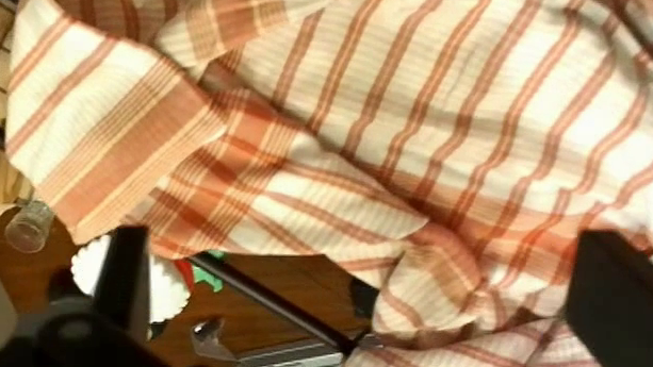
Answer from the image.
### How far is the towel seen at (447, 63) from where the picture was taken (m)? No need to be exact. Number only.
0.47

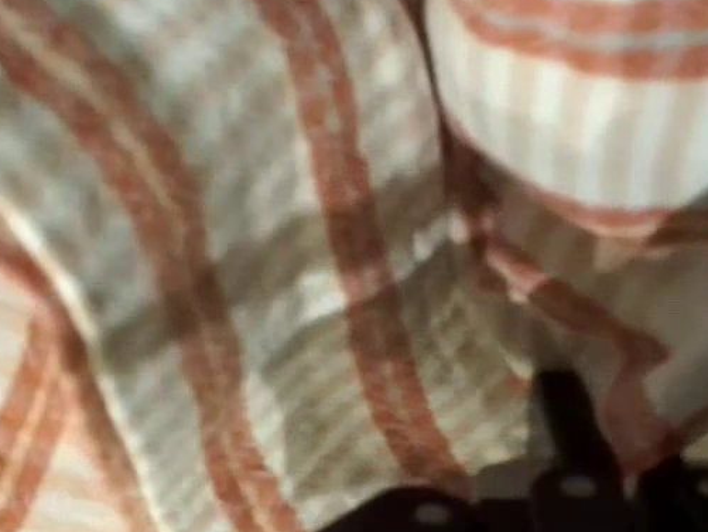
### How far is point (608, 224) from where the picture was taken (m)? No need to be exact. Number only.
0.15

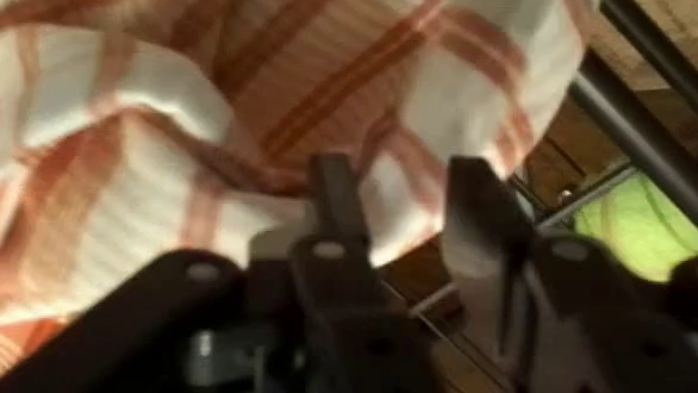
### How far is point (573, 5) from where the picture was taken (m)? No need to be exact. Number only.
0.21

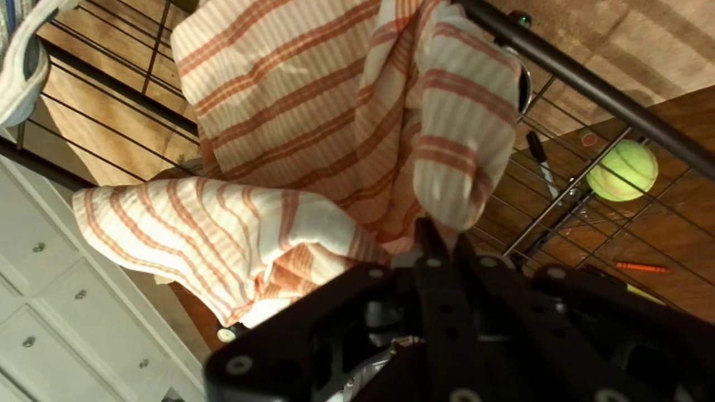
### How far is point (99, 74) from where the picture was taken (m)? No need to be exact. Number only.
0.49

